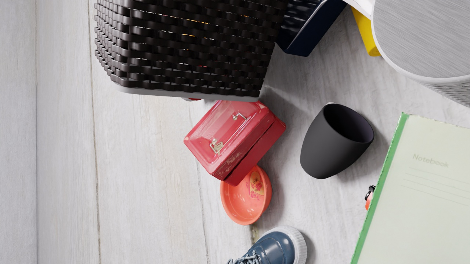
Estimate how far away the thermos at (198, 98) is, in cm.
73.3
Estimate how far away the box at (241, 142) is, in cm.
62.9
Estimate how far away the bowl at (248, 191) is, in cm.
65.9
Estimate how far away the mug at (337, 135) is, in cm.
52.0
